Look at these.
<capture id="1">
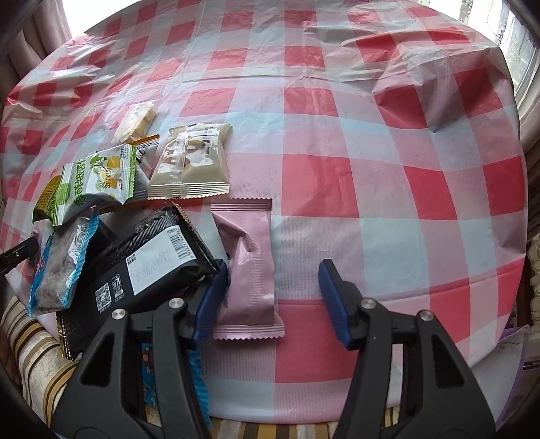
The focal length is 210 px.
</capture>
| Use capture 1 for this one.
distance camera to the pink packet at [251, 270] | 4.1 inches |
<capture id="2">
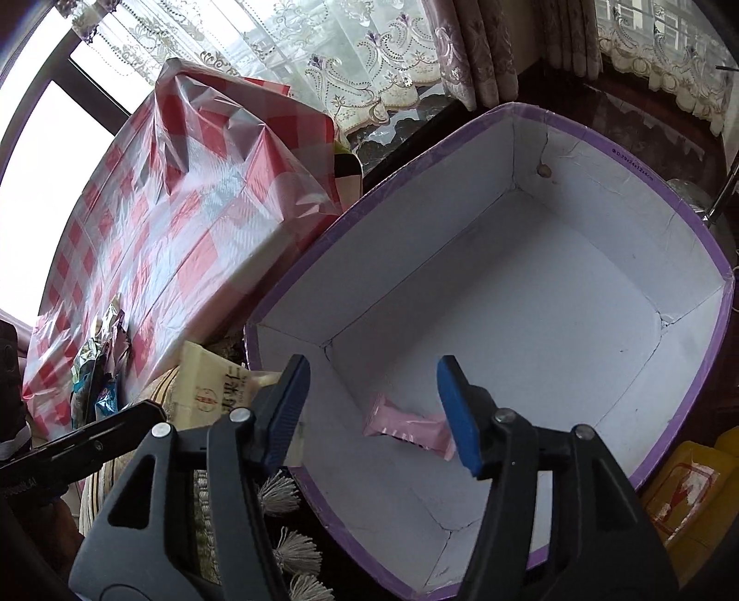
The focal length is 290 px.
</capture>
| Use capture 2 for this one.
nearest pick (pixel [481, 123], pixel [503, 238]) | pixel [481, 123] |
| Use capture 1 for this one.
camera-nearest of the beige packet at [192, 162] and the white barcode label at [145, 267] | the white barcode label |
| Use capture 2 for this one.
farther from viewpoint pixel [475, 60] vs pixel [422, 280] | pixel [475, 60] |
